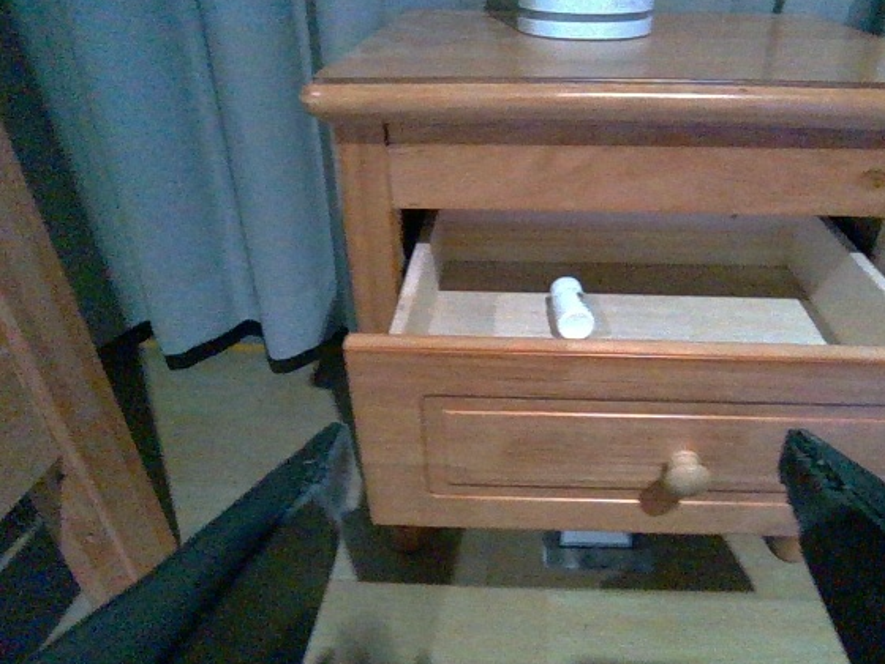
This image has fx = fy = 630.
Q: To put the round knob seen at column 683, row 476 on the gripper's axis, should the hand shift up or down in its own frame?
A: To aim directly at the round knob seen at column 683, row 476, the end effector must shift, in its own frame, down.
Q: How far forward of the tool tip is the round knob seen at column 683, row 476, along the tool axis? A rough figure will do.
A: Ignoring sideways offset, the round knob seen at column 683, row 476 is ahead of the fingertips along the tool axis by 21 centimetres.
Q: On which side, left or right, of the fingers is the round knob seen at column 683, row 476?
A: With the gripper as reference, the round knob seen at column 683, row 476 sits to the right.
